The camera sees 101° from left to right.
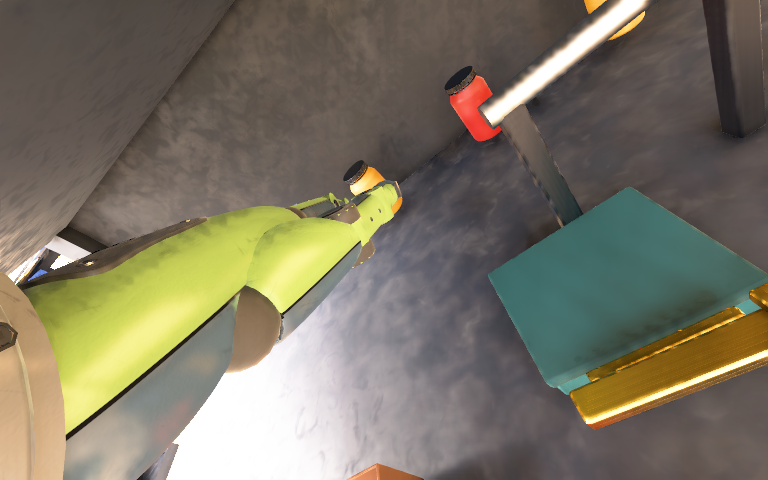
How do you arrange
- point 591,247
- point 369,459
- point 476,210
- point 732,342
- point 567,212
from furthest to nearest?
point 476,210 > point 369,459 > point 567,212 > point 591,247 > point 732,342

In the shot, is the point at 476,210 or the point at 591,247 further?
the point at 476,210

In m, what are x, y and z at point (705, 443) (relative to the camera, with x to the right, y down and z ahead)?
(0.225, 0.142, 0.222)

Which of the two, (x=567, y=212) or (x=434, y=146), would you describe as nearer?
(x=567, y=212)

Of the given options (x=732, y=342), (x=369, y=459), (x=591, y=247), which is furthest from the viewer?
(x=369, y=459)

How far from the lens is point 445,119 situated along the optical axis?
0.703 m

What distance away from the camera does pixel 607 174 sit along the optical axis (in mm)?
404

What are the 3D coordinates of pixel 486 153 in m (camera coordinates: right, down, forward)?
(0.197, -0.166, 0.610)

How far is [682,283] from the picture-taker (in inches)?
9.14

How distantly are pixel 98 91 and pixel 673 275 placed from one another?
1.947 feet

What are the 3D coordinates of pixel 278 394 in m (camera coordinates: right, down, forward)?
(-0.198, 0.290, 0.597)

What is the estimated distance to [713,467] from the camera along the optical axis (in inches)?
8.42

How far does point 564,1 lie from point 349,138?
1.588 feet

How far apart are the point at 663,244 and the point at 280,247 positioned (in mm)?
303

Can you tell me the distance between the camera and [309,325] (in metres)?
0.670

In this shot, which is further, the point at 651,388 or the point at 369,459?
the point at 369,459

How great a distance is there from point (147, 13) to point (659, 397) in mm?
536

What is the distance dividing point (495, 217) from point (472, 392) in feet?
0.845

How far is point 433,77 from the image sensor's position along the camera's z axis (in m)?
0.650

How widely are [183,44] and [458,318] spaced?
1.903ft

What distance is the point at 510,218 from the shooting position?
1.540 ft

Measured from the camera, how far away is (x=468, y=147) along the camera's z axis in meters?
0.667

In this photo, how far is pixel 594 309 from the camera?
261 millimetres
